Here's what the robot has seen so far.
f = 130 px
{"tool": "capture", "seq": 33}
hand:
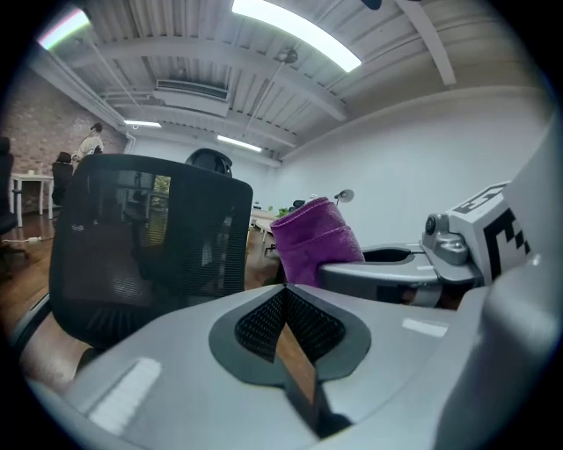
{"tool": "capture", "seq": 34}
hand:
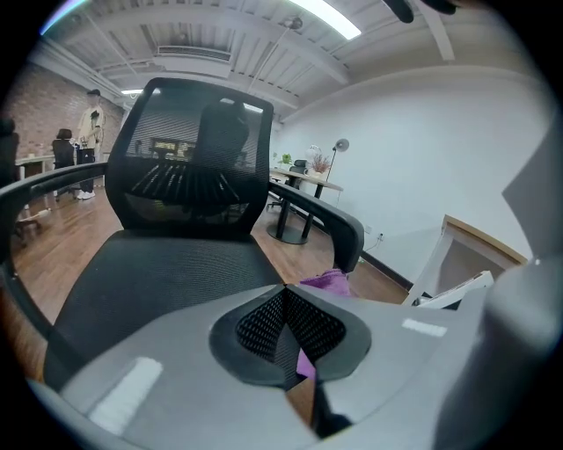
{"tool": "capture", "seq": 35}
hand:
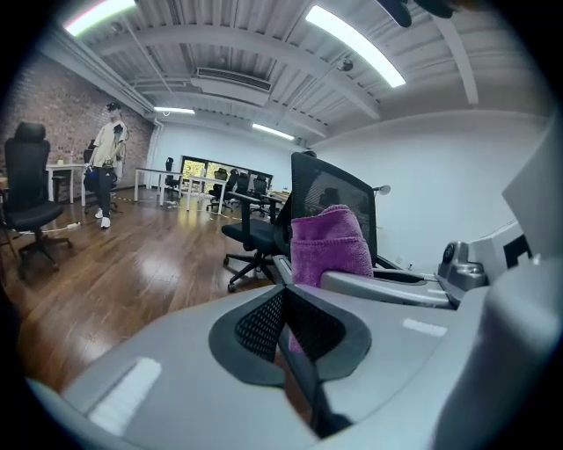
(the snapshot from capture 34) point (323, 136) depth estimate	2.32 m.
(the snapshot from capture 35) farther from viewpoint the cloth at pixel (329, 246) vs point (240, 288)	Point (240, 288).
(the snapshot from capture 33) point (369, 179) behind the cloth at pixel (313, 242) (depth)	1.43 m.
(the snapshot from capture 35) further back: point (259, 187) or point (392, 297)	Point (259, 187).
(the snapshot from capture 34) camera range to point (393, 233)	1.25 m.
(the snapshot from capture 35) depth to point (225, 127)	3.48 m.
